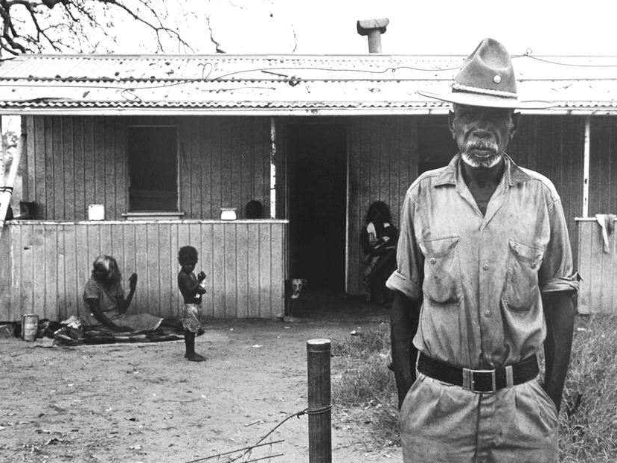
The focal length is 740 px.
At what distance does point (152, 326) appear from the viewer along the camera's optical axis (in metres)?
8.83

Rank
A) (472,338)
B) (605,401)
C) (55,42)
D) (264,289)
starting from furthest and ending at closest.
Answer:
(55,42)
(264,289)
(605,401)
(472,338)

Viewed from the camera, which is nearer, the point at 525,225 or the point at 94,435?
the point at 525,225

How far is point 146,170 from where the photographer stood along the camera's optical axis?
35.0ft

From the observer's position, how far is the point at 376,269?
33.5ft

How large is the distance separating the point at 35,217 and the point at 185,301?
4016mm

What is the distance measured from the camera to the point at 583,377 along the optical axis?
5.39 meters

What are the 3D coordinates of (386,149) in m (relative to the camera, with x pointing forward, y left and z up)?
(10.99, -1.16, 1.21)

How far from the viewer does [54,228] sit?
9.30 metres

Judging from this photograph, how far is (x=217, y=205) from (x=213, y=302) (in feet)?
5.64

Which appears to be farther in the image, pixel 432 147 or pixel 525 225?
pixel 432 147

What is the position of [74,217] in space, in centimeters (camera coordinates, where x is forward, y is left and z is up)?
(1057, 333, 20)

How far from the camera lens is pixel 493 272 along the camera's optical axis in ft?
7.91

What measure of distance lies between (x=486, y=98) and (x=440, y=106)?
6.73 meters

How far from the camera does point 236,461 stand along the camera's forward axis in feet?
15.4

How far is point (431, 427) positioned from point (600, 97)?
310 inches

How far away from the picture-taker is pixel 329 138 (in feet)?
39.1

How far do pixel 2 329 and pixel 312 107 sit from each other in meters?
4.61

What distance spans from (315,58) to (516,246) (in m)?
9.72

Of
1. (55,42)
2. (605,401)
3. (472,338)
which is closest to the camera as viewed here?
(472,338)

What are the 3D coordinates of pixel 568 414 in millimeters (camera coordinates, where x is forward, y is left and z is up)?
(4714, -1673, -1181)

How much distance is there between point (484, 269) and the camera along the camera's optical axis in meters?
2.41

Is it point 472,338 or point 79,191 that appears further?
point 79,191
